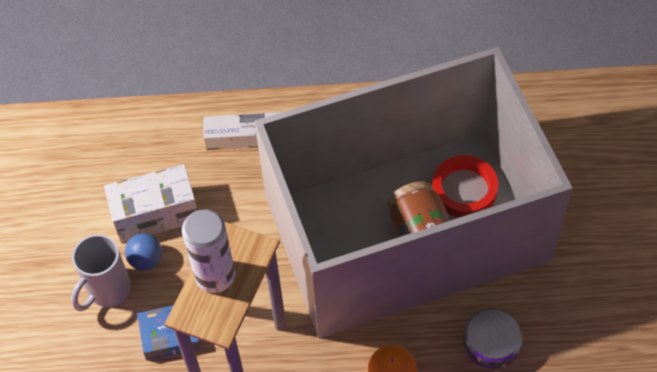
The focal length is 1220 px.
Who's farther from the camera here, the mug near <102, 284> or point <376, 71>?
point <376, 71>

In this picture, how far from the camera is the ball near <142, 252>? [feet] A rough figure will do. Just the number.
6

Depth to the can near <493, 339>, please. [feet] A rough figure will do. Just the number.
6

So how far away from us is point <470, 359> in this picture? [feet] A rough figure will do. Just the number.
6

Is point <552, 266> at less than 9 feet from the camera? Yes or no?
Yes.

Distance of point <81, 266> from the lens? [feet] A rough figure will do. Just the number.
6

Kindly provide the distance between the ball near <142, 252> and the can near <493, 339>. [feet] A rough figure will do. Just the number.
2

